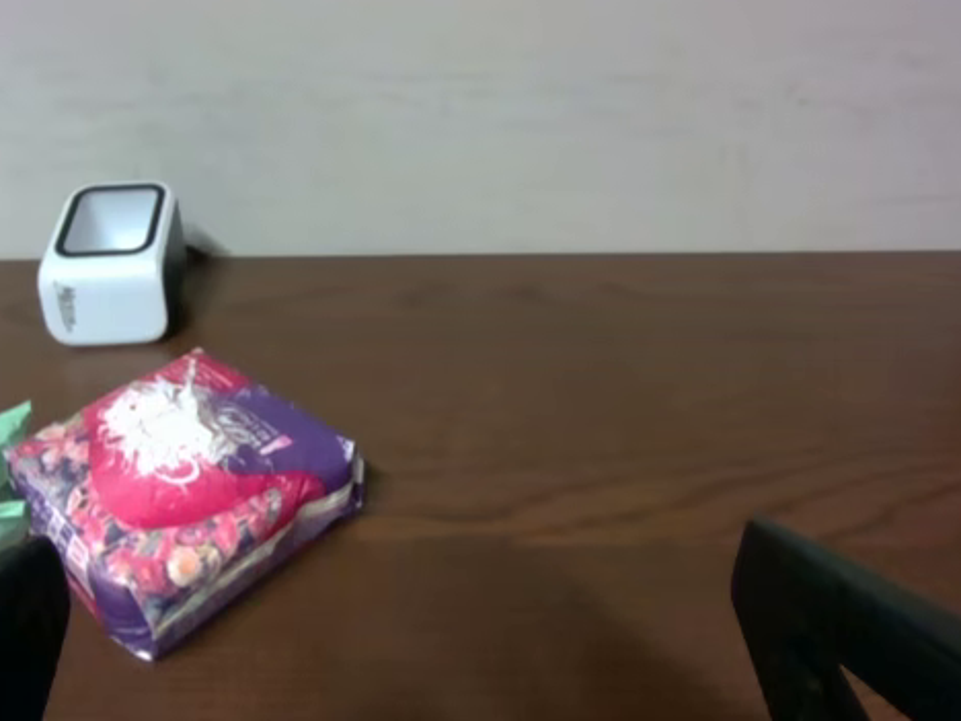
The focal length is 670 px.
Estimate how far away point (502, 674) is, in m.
0.261
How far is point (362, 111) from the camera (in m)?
0.527
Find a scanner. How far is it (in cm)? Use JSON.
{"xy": [113, 259], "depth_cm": 45.1}
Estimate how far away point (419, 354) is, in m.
0.465
